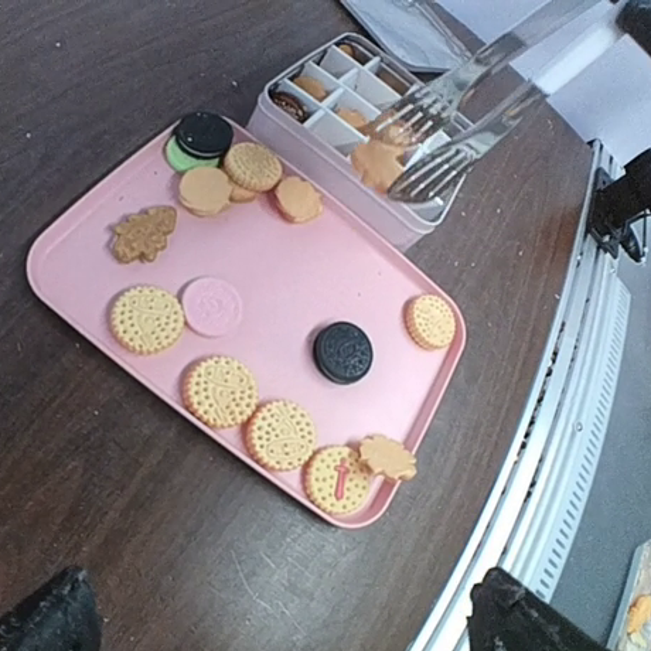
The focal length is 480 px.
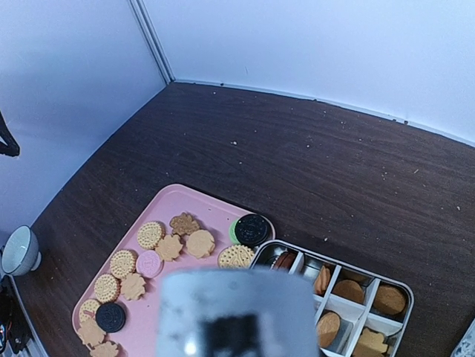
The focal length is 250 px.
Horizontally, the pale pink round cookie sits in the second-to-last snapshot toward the left.
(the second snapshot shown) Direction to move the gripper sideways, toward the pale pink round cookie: left.
